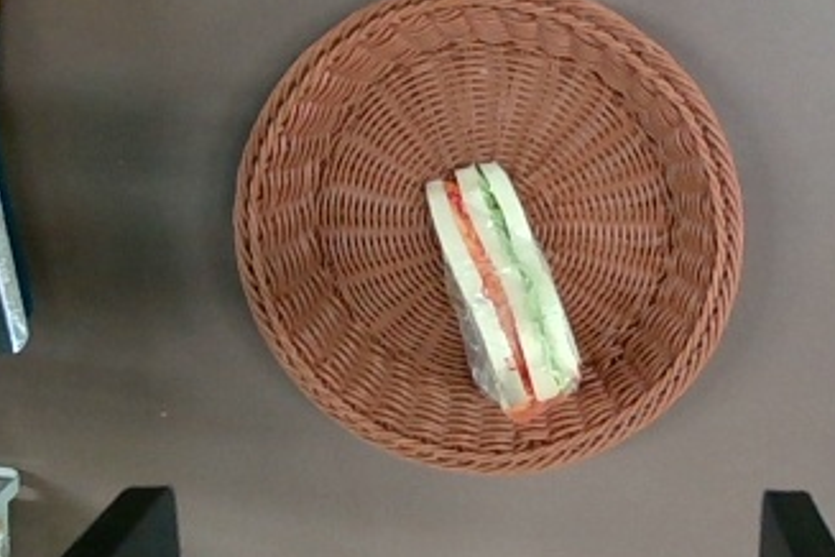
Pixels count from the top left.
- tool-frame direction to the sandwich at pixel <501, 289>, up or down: down
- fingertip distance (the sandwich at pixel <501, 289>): 0.381m
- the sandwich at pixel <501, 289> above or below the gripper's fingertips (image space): above
